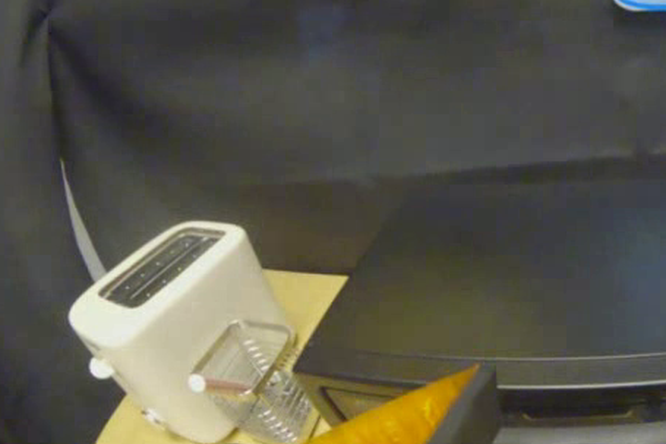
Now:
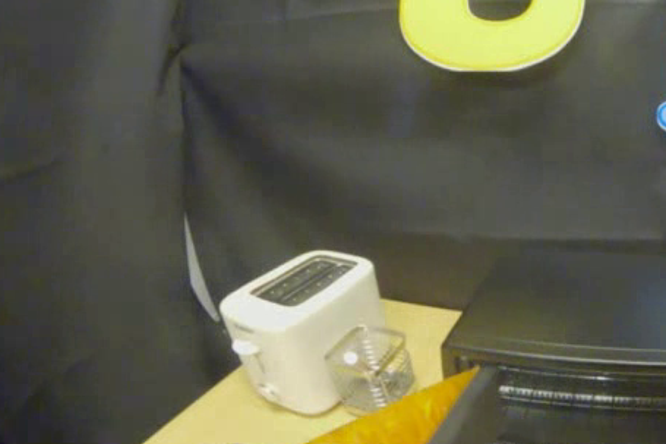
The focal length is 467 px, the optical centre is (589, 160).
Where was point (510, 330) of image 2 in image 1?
[408, 326]
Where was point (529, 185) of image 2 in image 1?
[442, 100]
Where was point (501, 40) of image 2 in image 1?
out of view
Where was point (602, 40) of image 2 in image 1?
out of view
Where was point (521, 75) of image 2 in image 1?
out of view
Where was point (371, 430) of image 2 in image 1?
on the gripper
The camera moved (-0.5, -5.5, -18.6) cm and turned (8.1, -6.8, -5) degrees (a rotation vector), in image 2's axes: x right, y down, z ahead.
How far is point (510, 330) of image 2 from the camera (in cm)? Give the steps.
Same point in image 1: (408, 326)
Lens distortion: too large to triangulate
Estimated depth: about 39.5 cm
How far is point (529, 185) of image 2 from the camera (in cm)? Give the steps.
Same point in image 1: (442, 100)
Lens distortion: too large to triangulate
Estimated depth: about 68.3 cm
